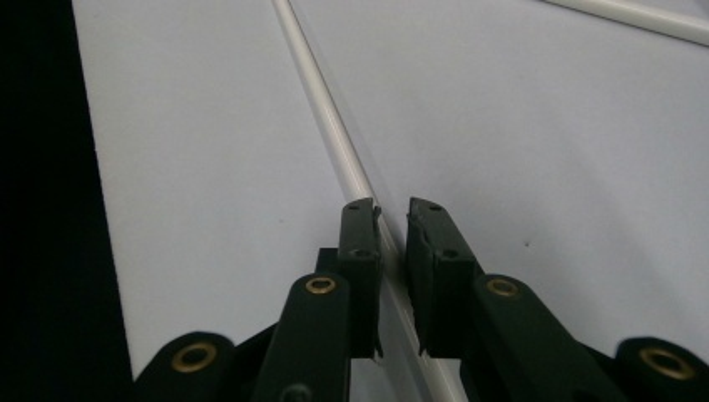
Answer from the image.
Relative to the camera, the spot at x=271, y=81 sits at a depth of 13.0 centimeters.
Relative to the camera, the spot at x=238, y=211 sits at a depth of 10.3 centimeters.
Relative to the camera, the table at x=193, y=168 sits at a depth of 11.1 centimeters.
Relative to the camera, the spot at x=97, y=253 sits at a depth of 10.5 centimeters.
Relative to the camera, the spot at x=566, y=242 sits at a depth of 9.6 centimeters.
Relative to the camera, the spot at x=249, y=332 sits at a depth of 8.9 centimeters.
